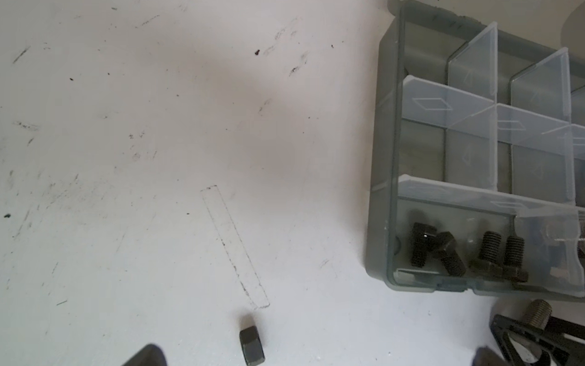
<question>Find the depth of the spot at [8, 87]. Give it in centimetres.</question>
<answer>21.5</answer>
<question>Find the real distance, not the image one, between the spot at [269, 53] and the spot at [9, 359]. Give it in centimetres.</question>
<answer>25.0</answer>
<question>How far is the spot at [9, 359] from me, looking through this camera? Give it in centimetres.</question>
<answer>19.2</answer>
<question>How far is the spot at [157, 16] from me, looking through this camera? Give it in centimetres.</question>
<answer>24.2</answer>
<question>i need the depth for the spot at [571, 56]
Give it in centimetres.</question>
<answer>25.6</answer>
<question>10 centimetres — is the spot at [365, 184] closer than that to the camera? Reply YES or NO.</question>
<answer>NO</answer>
